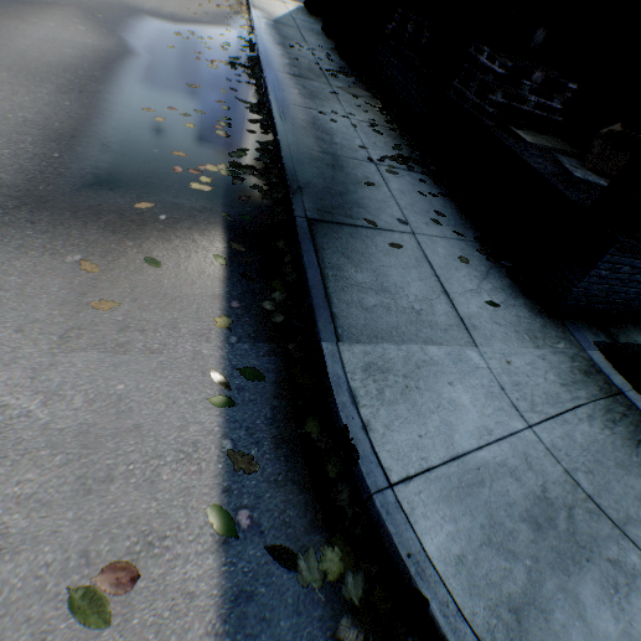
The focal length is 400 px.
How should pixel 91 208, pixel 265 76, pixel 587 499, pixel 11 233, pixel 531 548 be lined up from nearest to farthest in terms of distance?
1. pixel 531 548
2. pixel 587 499
3. pixel 11 233
4. pixel 91 208
5. pixel 265 76

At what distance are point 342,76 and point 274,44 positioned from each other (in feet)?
6.88

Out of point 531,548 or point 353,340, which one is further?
point 353,340

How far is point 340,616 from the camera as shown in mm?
2135

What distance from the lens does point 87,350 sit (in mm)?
2805

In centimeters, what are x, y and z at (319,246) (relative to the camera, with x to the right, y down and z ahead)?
(0, -77, 401)

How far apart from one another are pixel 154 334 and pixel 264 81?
22.0 ft

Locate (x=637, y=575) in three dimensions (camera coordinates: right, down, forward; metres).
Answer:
(1.95, 1.55, 2.45)

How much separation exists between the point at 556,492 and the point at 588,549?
340 millimetres

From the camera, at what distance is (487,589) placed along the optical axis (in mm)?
2195

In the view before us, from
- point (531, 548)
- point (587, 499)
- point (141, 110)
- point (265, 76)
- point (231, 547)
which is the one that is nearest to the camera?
point (231, 547)

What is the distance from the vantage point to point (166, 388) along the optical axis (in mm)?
2755

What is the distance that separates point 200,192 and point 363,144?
3.19 m

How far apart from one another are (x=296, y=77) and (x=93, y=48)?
3.72m

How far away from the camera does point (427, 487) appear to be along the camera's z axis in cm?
250

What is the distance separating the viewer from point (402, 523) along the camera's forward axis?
2.32 m

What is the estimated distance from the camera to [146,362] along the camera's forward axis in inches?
112

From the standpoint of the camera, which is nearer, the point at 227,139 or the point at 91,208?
the point at 91,208

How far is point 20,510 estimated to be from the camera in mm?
2123

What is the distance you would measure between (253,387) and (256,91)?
21.9 ft

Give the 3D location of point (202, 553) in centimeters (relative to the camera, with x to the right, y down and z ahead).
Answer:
(-60, 119, 218)

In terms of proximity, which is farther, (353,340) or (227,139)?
(227,139)

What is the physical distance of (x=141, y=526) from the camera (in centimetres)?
220
